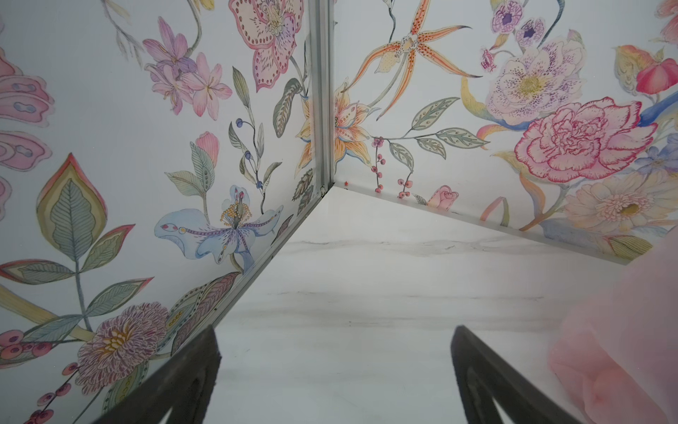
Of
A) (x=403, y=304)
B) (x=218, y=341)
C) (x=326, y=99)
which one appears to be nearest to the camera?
(x=218, y=341)

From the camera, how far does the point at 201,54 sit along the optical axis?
0.266 m

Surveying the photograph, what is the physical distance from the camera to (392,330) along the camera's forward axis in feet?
1.006

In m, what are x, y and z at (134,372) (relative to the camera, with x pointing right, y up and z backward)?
(-0.242, -0.188, -0.286)

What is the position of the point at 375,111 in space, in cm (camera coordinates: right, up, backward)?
(8.2, 18.1, -48.9)

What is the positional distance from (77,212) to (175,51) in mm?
168

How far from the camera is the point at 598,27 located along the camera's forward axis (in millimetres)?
316

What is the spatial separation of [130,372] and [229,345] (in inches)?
4.52

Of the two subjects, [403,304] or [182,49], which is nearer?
[182,49]

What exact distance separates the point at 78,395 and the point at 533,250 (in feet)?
2.093

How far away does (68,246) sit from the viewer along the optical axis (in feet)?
0.674

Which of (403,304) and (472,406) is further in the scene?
(403,304)

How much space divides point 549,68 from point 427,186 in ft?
0.840

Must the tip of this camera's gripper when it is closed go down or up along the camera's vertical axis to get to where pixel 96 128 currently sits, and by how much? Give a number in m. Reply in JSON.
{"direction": "up", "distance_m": 0.113}

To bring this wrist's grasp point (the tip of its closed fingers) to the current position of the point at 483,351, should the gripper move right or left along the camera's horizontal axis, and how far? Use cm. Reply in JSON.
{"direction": "right", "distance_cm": 4.9}

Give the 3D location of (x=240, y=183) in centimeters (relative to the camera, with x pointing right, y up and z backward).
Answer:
(-14.8, 3.4, -37.0)

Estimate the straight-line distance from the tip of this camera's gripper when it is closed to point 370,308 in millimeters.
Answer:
255

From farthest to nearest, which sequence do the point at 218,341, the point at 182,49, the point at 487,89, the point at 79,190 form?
1. the point at 487,89
2. the point at 218,341
3. the point at 182,49
4. the point at 79,190

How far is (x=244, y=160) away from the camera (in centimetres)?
36.6

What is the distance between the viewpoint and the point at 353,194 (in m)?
0.540

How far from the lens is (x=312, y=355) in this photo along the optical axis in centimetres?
28.4

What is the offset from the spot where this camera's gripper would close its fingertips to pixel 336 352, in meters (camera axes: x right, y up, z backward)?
(0.002, -0.114, -0.193)

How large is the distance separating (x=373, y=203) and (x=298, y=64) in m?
0.289

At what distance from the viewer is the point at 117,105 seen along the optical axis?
8.32 inches

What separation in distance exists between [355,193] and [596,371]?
41.5 cm

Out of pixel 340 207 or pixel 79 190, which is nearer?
pixel 79 190

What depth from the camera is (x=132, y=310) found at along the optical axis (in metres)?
0.268
